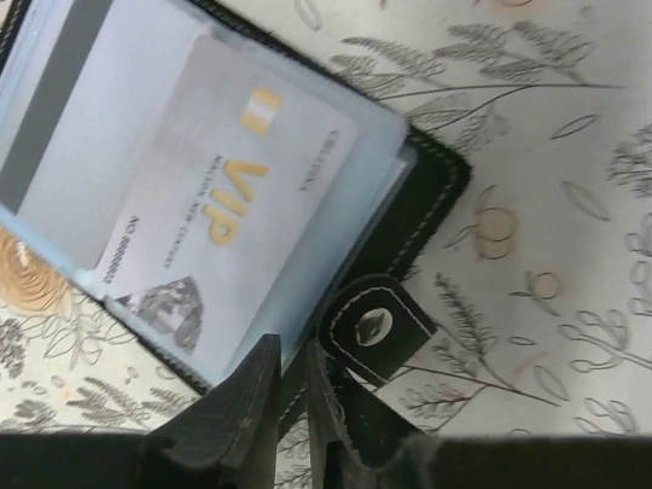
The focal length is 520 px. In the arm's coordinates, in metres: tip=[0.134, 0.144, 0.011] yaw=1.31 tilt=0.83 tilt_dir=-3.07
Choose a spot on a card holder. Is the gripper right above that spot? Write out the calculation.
Card holder: pixel (406, 220)
Where the gripper would land: (297, 347)
Error right in the image ≈ 0.030 m
Error up in the image ≈ 0.037 m
Image right, in the arm's axes = (cos(yaw), sin(yaw)) = (cos(1.31), sin(1.31)) = (0.258, 0.966)
Image up, in the arm's axes = (-sin(yaw), cos(yaw)) = (-0.966, 0.258)
Move = error right · image right + error up · image up = 0.030 · (0.258, 0.966) + 0.037 · (-0.966, 0.258) = (-0.028, 0.039) m
New position = tip + move = (0.134, 0.144) + (-0.028, 0.039) = (0.106, 0.183) m
Length of the move = √((-0.028)² + 0.039²) = 0.048 m
Lined up (within 0.02 m)? 0.048 ≥ 0.02, so no
